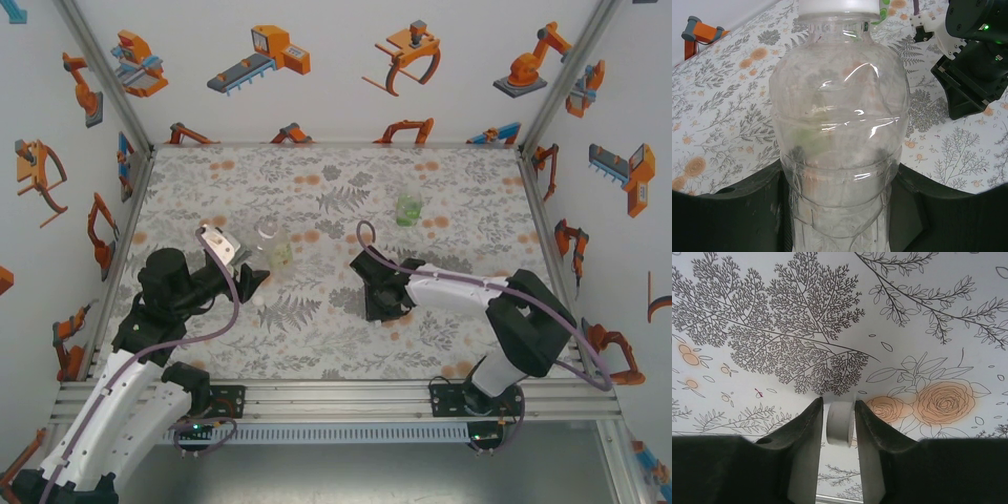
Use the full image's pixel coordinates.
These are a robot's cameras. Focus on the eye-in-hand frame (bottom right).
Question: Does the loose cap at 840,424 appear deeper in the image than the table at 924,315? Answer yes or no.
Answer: Yes

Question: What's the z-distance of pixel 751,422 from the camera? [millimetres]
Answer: It's roughly 175 mm from the lens.

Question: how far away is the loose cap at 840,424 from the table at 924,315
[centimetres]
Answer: I'd say 8.2 cm.

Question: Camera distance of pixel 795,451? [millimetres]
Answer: I'd say 60 mm.

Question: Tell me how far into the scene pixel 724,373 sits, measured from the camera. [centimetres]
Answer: It's about 14.8 cm away.

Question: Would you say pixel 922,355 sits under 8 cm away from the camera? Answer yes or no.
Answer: No

